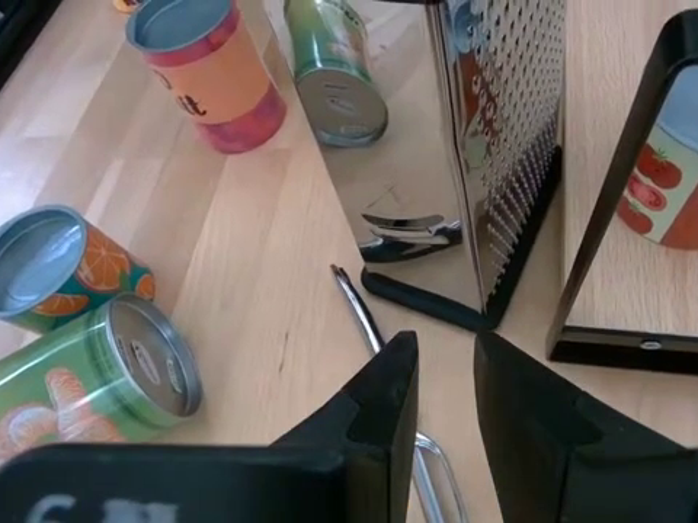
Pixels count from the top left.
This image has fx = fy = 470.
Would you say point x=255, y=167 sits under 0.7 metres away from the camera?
yes
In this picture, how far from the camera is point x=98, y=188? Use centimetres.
35.6 centimetres
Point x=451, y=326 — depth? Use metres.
0.239 metres
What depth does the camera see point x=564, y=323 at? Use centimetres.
17.7 centimetres
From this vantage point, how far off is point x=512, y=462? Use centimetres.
7.6 centimetres
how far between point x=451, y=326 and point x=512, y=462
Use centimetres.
16.6 centimetres
